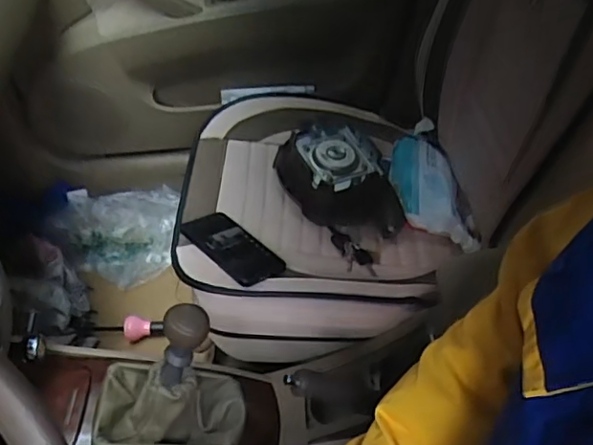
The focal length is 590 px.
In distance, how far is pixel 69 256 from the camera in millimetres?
1303

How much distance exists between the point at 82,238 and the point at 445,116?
0.816 meters

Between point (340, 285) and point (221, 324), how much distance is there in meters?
0.169

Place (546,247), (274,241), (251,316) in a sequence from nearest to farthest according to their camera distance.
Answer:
1. (546,247)
2. (251,316)
3. (274,241)

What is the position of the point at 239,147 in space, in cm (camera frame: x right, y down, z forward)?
(-10.0, -13.2, 105.2)

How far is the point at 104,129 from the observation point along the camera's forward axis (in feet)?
4.091

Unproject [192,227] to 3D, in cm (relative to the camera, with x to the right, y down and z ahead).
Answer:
(-15.1, 0.7, 86.4)

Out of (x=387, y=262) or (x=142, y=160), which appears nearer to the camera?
(x=387, y=262)

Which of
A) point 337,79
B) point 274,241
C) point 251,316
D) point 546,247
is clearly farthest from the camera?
point 337,79

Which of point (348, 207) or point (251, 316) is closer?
point (251, 316)

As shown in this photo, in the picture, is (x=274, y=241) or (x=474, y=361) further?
(x=274, y=241)

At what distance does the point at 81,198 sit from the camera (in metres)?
1.324

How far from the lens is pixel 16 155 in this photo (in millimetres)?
1265

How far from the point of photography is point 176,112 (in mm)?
1218

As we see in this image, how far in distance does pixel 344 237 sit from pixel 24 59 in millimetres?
680

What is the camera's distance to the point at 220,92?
1204mm

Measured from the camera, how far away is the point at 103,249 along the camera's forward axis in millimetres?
1274

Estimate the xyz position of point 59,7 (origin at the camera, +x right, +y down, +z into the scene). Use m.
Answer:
(-0.446, -0.405, 1.146)

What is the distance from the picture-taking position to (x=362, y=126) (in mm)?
1057

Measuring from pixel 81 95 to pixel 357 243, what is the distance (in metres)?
0.653

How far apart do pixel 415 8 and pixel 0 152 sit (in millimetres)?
900

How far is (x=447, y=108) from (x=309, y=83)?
315mm

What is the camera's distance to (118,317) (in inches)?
44.47
